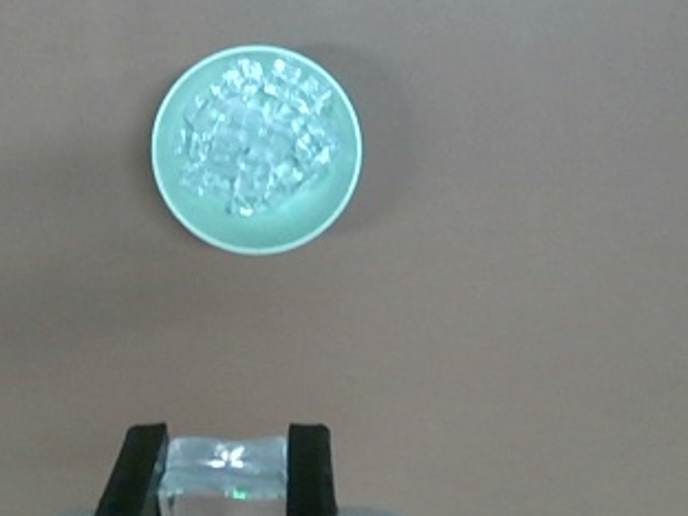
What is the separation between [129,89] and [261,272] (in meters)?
0.159

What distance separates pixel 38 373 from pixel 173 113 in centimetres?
22.5

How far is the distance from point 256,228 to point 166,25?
5.96 inches

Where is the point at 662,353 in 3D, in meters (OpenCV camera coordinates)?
(0.231, 0.068, 0.652)

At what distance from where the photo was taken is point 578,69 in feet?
1.934

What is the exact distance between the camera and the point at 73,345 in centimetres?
61.9

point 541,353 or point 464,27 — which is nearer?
point 464,27

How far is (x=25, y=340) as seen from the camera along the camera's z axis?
0.615 meters

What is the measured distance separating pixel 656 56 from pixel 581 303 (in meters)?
0.182

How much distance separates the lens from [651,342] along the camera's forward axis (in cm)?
64.8

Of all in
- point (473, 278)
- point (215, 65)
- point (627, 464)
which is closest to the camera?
point (215, 65)

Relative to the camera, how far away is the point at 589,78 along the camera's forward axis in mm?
592

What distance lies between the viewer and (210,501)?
153mm

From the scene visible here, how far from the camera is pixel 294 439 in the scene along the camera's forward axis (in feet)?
0.501

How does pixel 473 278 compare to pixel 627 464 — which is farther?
pixel 627 464

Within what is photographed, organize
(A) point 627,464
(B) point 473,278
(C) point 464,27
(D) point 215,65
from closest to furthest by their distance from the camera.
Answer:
(D) point 215,65, (C) point 464,27, (B) point 473,278, (A) point 627,464

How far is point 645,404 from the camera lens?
662mm

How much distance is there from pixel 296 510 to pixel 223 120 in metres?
0.451

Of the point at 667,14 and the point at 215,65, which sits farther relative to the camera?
the point at 667,14

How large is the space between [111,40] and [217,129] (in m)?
0.097

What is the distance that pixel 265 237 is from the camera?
0.572 meters

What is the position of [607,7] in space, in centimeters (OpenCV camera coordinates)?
(17.9, -17.1, 57.9)

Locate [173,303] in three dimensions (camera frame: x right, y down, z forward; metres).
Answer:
(-0.124, 0.032, 0.615)
